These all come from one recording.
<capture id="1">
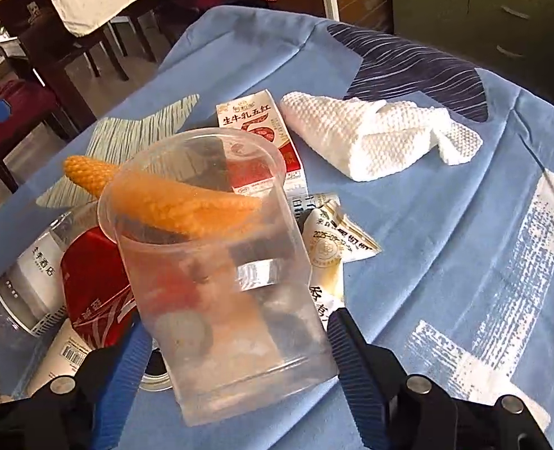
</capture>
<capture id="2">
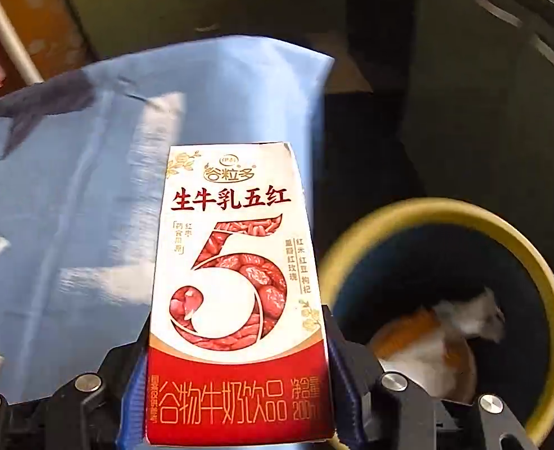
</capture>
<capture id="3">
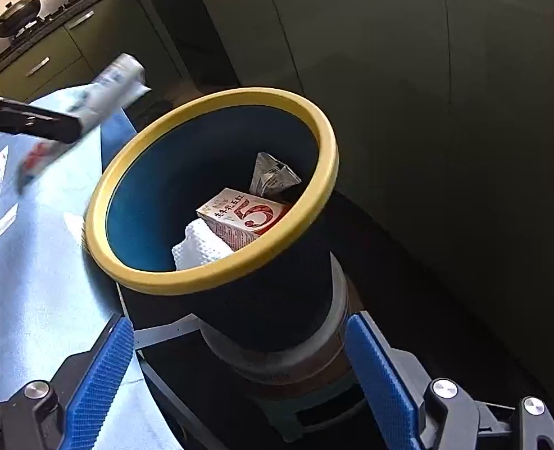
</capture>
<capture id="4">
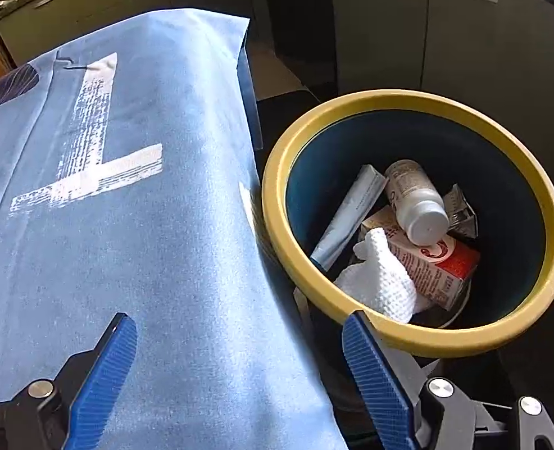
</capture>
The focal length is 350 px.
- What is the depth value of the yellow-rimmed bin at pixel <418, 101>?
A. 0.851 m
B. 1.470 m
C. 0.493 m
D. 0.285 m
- D
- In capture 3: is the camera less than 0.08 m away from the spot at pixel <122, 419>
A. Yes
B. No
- B
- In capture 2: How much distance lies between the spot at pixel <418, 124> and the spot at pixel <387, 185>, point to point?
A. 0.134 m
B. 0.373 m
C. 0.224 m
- C
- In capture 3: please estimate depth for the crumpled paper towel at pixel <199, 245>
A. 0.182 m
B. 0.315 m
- B
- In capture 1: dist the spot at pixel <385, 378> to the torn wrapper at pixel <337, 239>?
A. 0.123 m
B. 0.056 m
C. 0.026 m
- A
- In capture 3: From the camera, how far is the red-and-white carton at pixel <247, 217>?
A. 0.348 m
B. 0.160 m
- A
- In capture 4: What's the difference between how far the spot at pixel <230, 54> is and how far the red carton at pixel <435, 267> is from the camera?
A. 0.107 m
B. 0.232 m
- A
